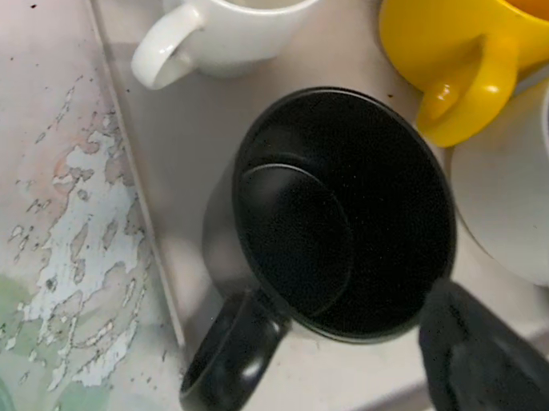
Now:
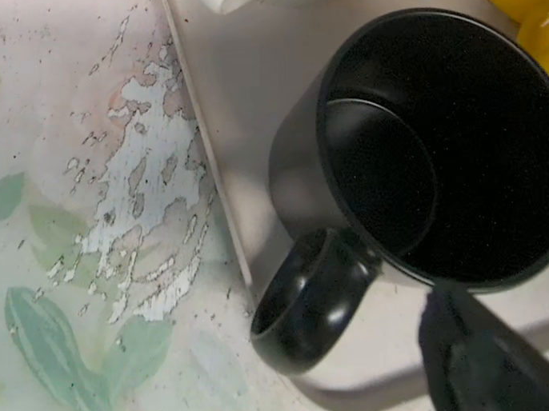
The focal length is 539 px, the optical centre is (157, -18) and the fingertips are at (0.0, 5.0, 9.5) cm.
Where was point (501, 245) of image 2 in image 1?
[396, 301]
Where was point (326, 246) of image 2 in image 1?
[243, 306]
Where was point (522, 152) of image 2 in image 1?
[413, 214]
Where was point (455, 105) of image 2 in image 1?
[362, 170]
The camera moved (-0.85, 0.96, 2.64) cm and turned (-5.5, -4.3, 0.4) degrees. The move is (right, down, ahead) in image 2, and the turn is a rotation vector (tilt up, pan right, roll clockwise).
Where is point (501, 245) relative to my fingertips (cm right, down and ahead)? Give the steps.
In image 1: (396, 301)
Lens distortion: small
Corrected for the turn = (396, 301) rotated by (5.5, 4.3, -0.4) degrees = (434, 243)
Shift in x = 434 − 501 = -67 px
Pixels from centre = 434 − 157 = 277 px
Depth = (focal length × move right − pixels from centre × move ahead) / shift = (539 × (-0.85) − 277 × 2.64) / (-67) = (-458.15 − 731.28) / (-67) = -1189.43 / (-67) = 17.8 cm
Right of the camera ≈ 11.4 cm
Down from the camera ≈ 8.1 cm
Offset = (right, down, depth) − fingertips = (11.4, 8.1, 17.8) − (0.0, 5.0, 9.5) = (11.4, 3.1, 8.3) cm
Between the fingers? no
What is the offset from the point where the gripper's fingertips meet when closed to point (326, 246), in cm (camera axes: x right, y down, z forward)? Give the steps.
In image 1: (243, 306)
Lens distortion: small
Corrected for the turn = (243, 306) rotated by (5.5, 4.3, -0.4) degrees = (282, 243)
Shift in x = 282 − 326 = -44 px
Pixels from centre = 282 − 157 = 125 px
Depth = (focal length × move right − pixels from centre × move ahead) / shift = (539 × (-0.85) − 125 × 2.64) / (-44) = (-458.15 − 330) / (-44) = -788.15 / (-44) = 17.9 cm
Right of the camera ≈ 5.6 cm
Down from the camera ≈ 8.2 cm
Offset = (right, down, depth) − fingertips = (5.6, 8.2, 17.9) − (0.0, 5.0, 9.5) = (5.6, 3.2, 8.4) cm
Between the fingers? no
